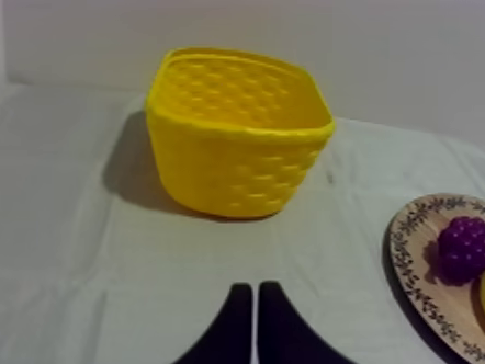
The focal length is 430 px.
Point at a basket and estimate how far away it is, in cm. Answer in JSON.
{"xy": [238, 132], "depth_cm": 37.5}
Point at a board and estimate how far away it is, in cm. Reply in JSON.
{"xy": [418, 297], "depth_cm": 38.7}
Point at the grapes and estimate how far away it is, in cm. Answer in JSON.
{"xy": [469, 247], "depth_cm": 40.4}
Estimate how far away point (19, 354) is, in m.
0.280
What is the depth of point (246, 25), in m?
0.618
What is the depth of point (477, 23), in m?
0.618
